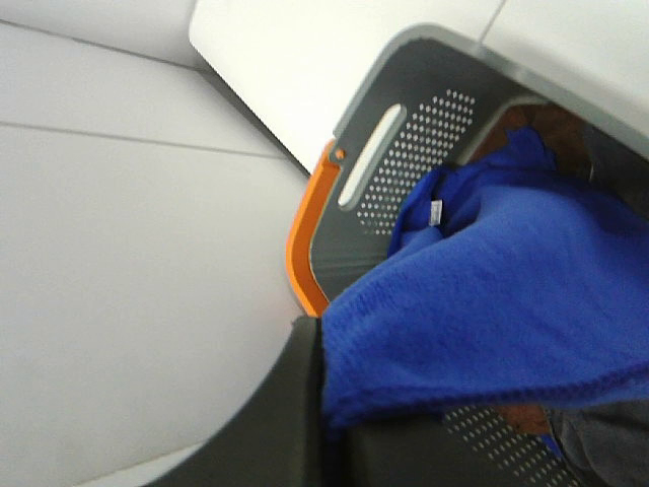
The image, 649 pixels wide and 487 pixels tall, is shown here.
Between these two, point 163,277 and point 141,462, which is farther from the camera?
point 163,277

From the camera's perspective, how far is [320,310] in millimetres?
472

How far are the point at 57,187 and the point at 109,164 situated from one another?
0.261 ft

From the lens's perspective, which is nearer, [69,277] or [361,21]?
[69,277]

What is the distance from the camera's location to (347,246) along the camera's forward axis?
537 mm

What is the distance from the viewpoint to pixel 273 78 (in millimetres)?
813

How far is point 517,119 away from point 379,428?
478 millimetres

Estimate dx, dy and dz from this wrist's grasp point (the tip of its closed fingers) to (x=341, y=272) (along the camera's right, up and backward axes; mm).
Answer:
(20, -23, -411)

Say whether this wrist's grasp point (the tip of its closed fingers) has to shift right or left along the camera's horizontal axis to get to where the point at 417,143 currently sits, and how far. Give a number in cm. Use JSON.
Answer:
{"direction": "right", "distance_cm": 9.3}

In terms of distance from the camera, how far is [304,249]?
19.85 inches

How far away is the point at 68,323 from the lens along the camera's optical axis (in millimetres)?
355

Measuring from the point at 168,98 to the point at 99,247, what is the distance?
0.40 m

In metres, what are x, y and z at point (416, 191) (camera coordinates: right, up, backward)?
(0.100, 0.032, -0.533)

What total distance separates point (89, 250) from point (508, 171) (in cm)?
37.8

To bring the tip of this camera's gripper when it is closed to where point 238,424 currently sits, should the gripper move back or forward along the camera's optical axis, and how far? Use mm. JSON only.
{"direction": "back", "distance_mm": 47}

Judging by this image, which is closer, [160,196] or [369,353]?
[369,353]

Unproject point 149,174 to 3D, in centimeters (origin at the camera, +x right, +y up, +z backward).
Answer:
(-19.5, 5.4, -56.8)

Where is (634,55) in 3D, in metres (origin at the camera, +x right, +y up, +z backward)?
(0.279, 0.149, -0.453)

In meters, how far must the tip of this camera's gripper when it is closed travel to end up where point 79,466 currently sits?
0.24

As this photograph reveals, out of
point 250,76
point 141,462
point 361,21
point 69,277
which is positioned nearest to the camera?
point 141,462

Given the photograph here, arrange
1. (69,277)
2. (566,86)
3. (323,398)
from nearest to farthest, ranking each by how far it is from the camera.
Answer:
(323,398) < (69,277) < (566,86)

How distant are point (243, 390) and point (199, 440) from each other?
59 millimetres

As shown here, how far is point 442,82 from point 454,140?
91 mm

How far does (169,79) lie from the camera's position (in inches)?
32.96

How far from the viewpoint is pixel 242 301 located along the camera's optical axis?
467 mm

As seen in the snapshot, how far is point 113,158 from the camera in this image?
557 millimetres

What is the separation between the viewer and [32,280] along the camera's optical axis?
37.1cm
